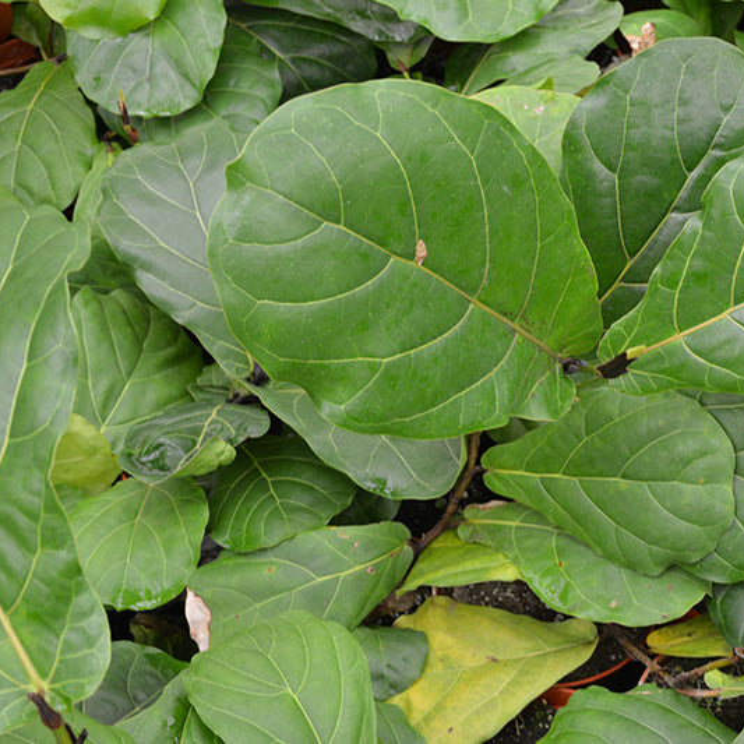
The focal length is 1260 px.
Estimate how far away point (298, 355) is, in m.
0.885
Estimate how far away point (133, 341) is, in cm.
114.5
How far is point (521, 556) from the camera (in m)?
1.103
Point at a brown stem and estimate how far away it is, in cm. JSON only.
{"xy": [454, 494], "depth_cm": 118.4}
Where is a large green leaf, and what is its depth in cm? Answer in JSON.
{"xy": [402, 261], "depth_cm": 90.6}
